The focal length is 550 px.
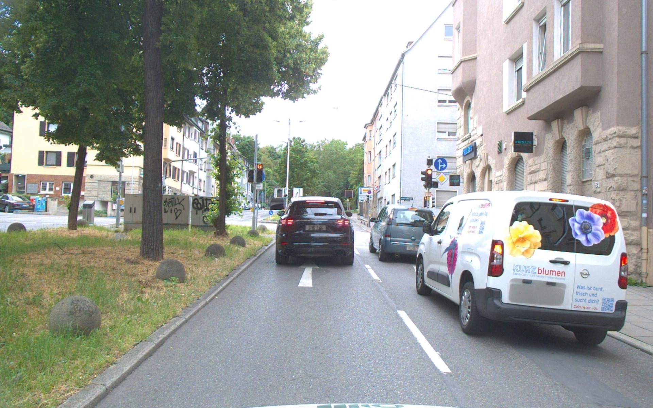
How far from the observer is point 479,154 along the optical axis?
23418mm

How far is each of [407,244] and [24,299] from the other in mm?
10264

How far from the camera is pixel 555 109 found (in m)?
15.4

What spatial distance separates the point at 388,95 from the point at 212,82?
43493mm

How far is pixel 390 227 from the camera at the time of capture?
15310 mm

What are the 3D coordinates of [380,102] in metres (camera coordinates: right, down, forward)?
(5.55, -10.61, 62.41)

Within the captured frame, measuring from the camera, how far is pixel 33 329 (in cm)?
538

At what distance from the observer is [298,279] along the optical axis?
11.1 m

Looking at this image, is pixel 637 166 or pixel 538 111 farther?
pixel 538 111

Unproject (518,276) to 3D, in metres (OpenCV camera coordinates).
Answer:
(2.13, 0.82, 6.28)

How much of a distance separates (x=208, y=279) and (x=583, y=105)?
10.5 meters

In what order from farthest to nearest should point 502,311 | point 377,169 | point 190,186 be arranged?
point 190,186 > point 377,169 > point 502,311

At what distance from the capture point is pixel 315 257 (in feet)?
45.2

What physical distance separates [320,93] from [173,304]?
11644mm

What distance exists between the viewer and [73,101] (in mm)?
10968

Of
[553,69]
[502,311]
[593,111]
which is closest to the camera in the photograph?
[502,311]

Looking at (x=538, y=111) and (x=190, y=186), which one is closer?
(x=538, y=111)

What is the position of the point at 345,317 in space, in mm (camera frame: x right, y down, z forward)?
(184, 1533, 7560)

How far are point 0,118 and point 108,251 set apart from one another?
3598mm

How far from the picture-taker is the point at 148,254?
422 inches

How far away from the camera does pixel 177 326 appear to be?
653 centimetres

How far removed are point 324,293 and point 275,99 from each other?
1166 cm

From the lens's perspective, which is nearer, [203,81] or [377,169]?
[203,81]
